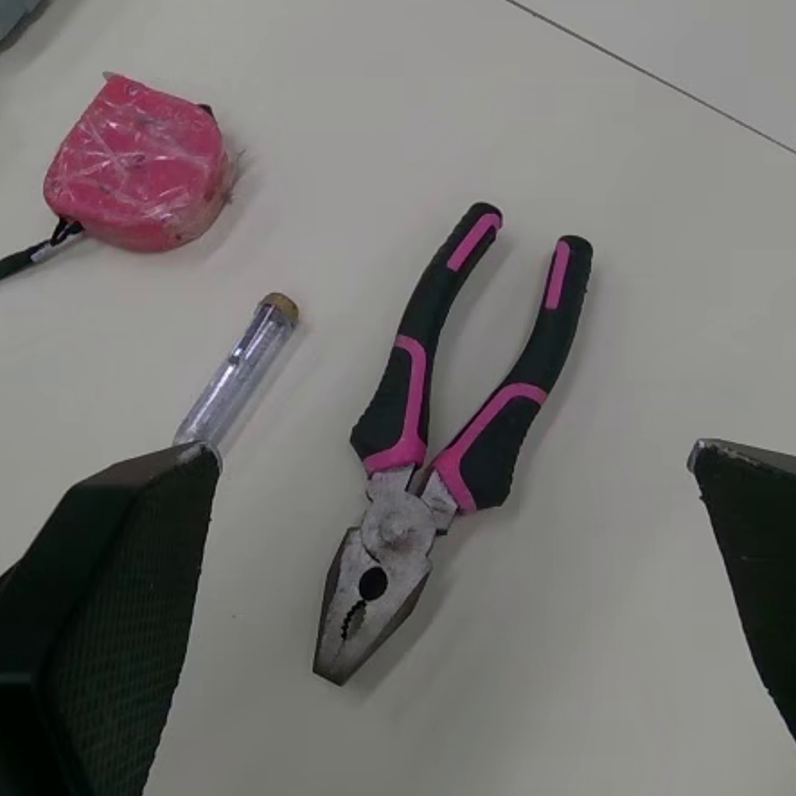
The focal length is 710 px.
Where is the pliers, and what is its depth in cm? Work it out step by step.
Pixel: (381, 565)
Edge pixels: (361, 419), (511, 484)
Apparent size = √((511 − 361)² + (484 − 419)²) = 163 px
True size ≈ 4.8 cm
Distance = focal length × true size / apparent size = 710 × 4.8 / 163 = 20.9 cm
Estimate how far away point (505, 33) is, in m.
0.271
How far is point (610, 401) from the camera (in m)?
0.220
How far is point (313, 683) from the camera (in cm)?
19.7
